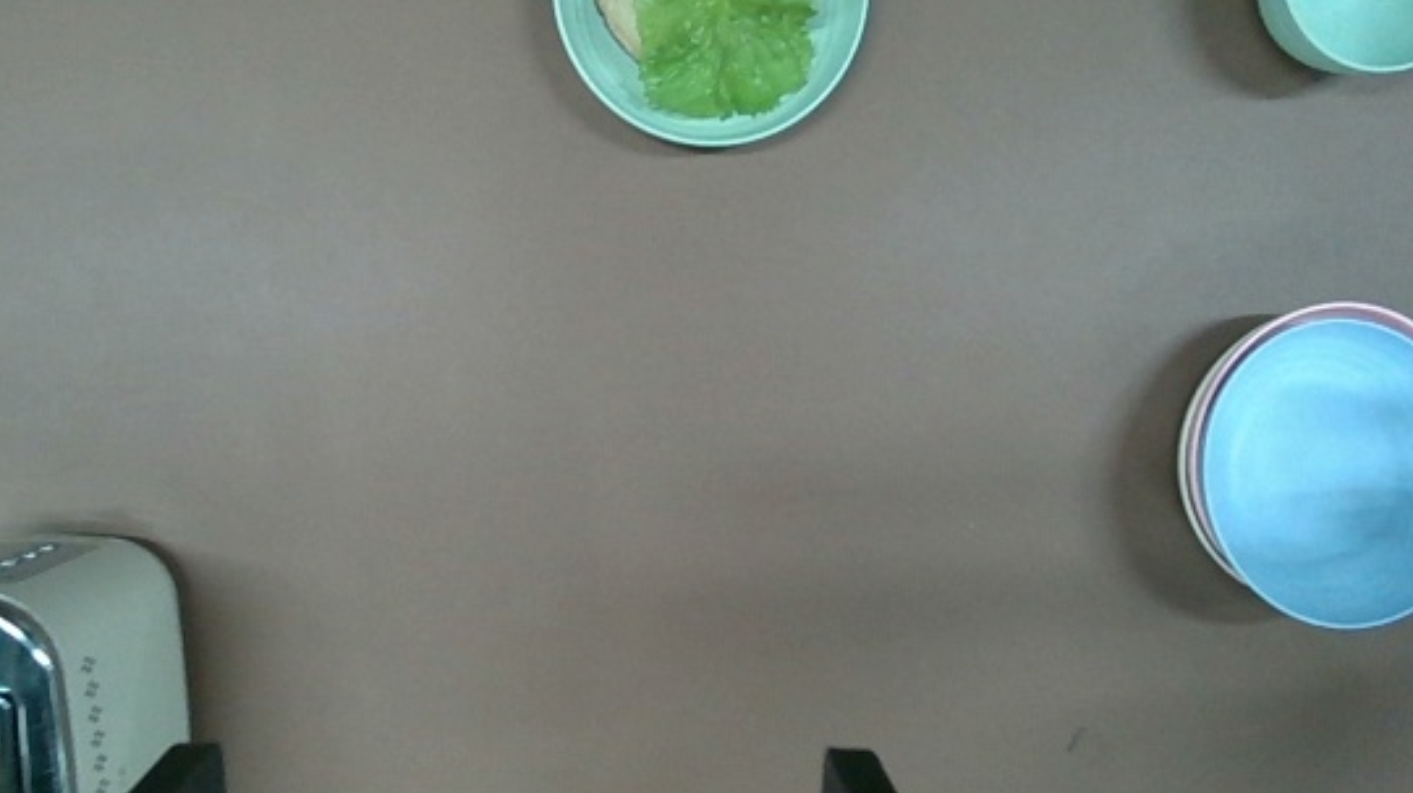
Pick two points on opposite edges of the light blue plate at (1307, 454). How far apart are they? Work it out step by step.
Actual span ≈ 19.7 cm
Opposite edges: (1308, 325), (1308, 621)
Span in the image = 621 - 325 = 296 px
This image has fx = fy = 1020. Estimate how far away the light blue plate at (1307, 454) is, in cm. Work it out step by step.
Distance from the camera = focal length · actual span / span in the image = 1020 · 19.7 / 296 = 67.9 cm
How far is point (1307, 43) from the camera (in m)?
0.632
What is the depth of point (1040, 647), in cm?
69.2
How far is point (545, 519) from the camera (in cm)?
67.0
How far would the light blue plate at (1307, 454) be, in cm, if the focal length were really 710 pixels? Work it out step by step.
Distance from the camera = focal length · actual span / span in the image = 710 · 19.7 / 296 = 47.3 cm
